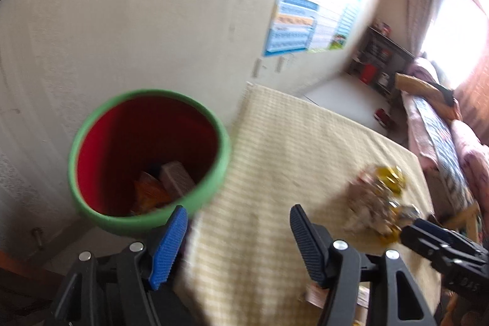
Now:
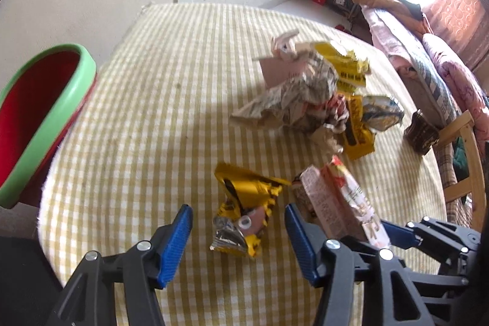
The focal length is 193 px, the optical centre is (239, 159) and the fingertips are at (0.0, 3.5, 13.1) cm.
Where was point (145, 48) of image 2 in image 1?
[266, 139]
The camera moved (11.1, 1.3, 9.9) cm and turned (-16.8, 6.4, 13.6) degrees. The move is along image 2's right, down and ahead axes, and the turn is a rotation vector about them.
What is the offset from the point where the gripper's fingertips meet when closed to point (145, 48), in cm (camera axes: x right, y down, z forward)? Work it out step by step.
Match in image 1: (266, 139)
Lens distortion: too large to triangulate
Depth ≈ 19.5 cm
Right of the camera ≈ -12.1 cm
Down from the camera ≈ -14.2 cm
Offset = (right, down, depth) - fingertips = (-12.1, -14.2, 19.5) - (0.0, 3.5, 13.1) = (-12.1, -17.7, 6.4) cm
Between the fingers? no
